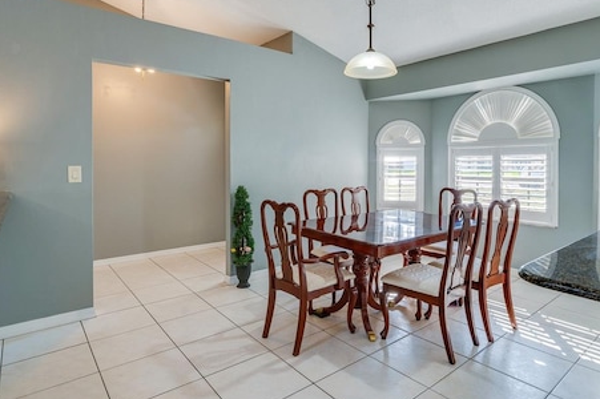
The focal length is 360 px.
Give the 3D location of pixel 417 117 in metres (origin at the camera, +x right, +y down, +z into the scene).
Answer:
(1.73, -1.21, 5.12)

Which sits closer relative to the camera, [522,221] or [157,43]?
[157,43]

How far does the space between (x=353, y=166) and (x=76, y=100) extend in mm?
3395

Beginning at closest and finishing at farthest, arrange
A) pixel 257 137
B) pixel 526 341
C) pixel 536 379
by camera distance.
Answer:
pixel 536 379 < pixel 526 341 < pixel 257 137

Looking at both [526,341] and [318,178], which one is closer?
[526,341]

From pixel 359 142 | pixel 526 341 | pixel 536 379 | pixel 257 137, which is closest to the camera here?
pixel 536 379

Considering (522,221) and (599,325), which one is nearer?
(599,325)

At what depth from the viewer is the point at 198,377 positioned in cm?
241

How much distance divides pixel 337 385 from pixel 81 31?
3.43 meters

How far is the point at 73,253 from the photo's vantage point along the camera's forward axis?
3.29m

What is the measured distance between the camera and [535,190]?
410cm

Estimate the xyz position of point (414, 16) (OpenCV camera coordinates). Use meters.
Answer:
(1.16, -1.86, 3.44)

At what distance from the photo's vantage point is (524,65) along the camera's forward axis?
3470 mm

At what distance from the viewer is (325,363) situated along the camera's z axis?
249 centimetres

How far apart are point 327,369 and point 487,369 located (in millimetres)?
1023

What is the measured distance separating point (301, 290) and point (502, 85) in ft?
11.5

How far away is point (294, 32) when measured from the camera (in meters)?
4.30

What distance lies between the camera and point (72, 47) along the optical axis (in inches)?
123

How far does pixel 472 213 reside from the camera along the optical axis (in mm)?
2436

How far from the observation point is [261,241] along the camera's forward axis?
14.4 feet

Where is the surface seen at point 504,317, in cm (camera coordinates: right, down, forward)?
(176, 99, 308)

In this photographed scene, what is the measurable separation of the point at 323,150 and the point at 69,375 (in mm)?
3414

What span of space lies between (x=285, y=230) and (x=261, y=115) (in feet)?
6.57
